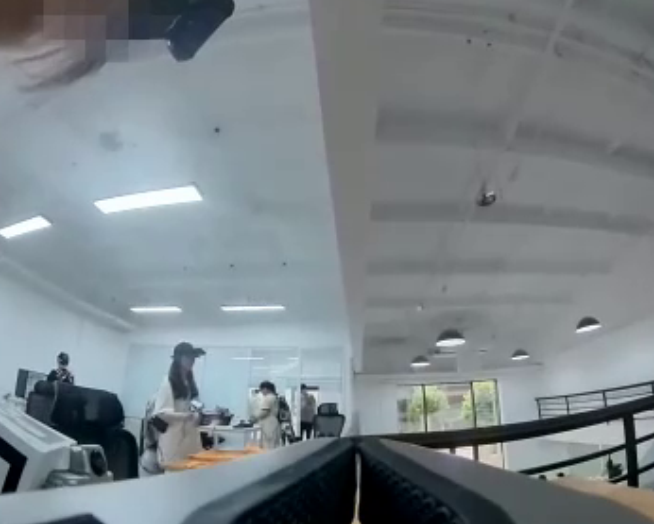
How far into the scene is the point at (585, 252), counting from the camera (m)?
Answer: 4.597 m.
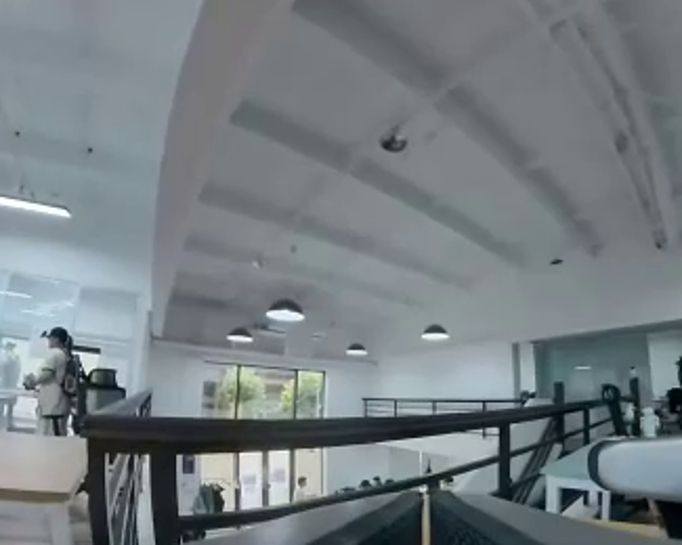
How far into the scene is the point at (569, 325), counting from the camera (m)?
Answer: 4.939 m.
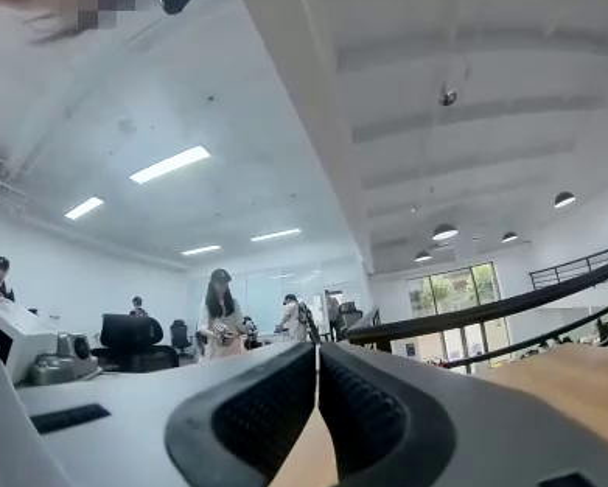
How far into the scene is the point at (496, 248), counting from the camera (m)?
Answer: 6.530 m.
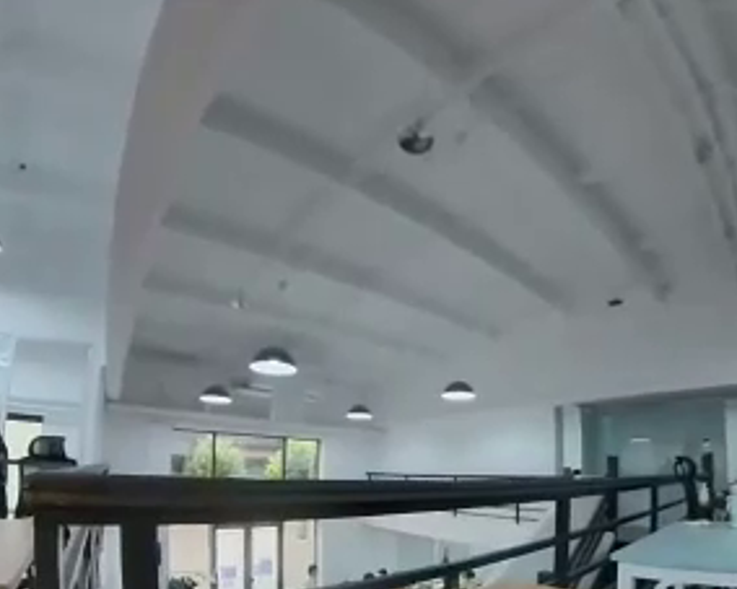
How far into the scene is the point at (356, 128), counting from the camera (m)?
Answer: 3.536 m.
